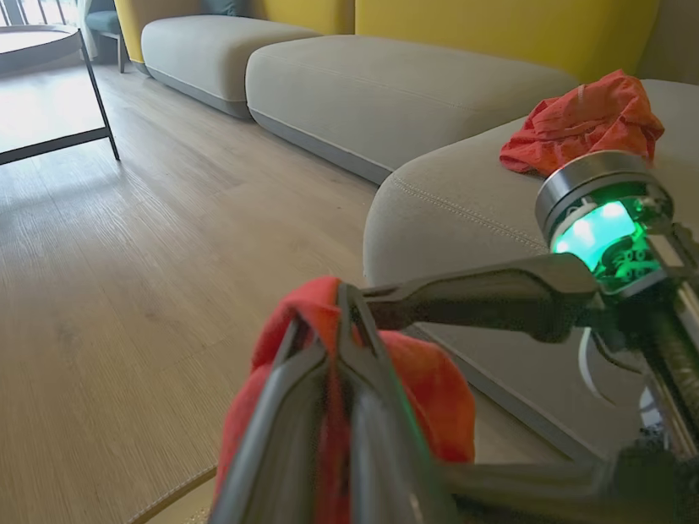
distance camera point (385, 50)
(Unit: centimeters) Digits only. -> 132.3
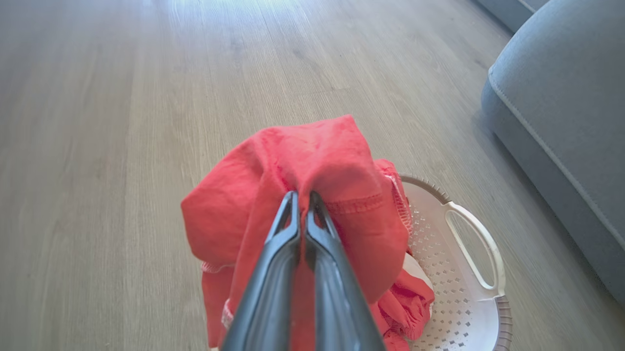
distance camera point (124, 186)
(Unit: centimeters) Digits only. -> 44.7
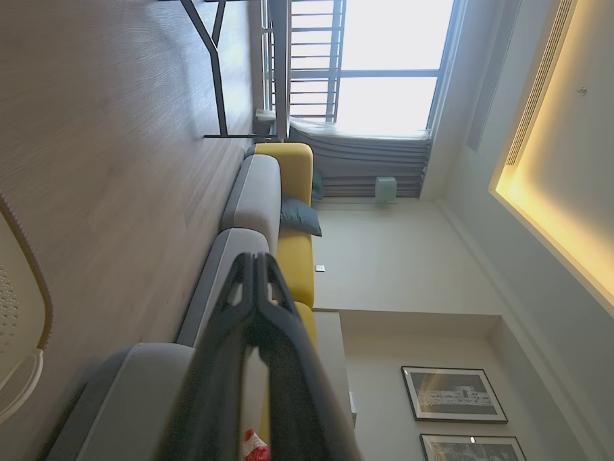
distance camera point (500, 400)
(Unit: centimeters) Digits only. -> 237.6
